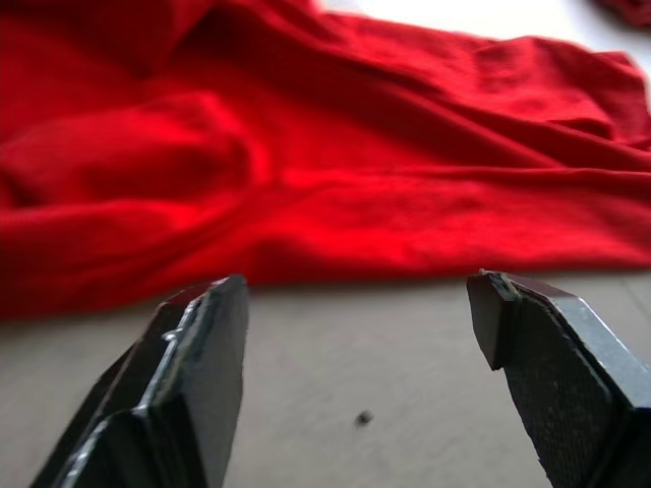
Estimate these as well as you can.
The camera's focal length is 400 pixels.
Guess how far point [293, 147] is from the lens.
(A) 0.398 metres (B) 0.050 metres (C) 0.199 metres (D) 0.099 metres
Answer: C
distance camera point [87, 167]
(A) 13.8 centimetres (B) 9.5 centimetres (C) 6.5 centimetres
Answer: A
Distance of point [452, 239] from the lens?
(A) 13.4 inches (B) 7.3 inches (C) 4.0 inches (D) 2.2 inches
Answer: B
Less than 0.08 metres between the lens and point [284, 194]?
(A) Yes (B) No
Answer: B
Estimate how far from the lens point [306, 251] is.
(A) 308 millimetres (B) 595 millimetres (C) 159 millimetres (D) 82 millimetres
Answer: C
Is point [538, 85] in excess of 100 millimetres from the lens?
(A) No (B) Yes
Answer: B
